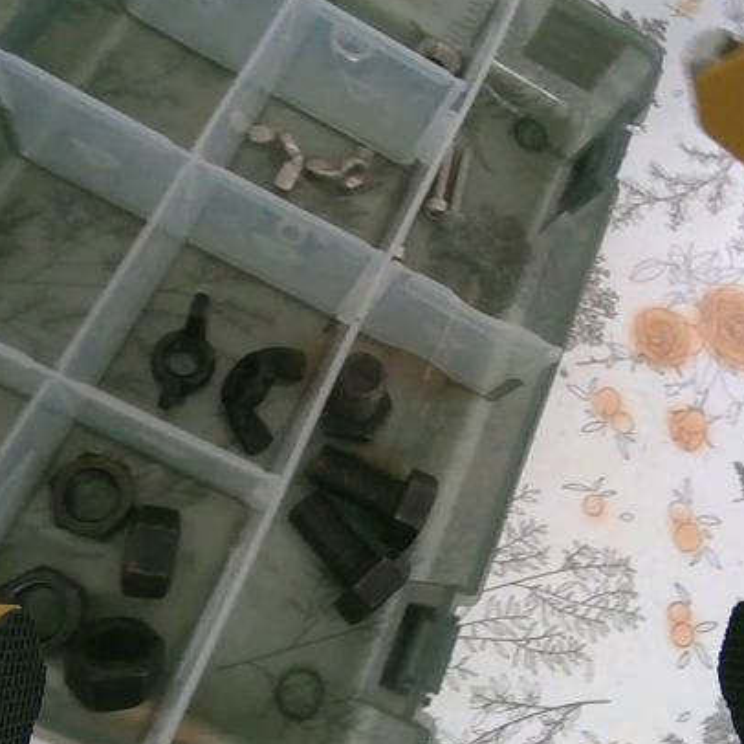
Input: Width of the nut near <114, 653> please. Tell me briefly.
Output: The nut near <114, 653> has a width of 2.6 cm.
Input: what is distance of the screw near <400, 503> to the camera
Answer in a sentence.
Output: The distance between the lens and the screw near <400, 503> is 22.9 cm.
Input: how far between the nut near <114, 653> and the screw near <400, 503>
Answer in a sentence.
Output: Measured point to point, the nut near <114, 653> and the screw near <400, 503> are 9.4 cm apart.
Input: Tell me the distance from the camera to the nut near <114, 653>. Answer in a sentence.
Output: Along the camera's viewing axis, the nut near <114, 653> is 20.3 cm out.
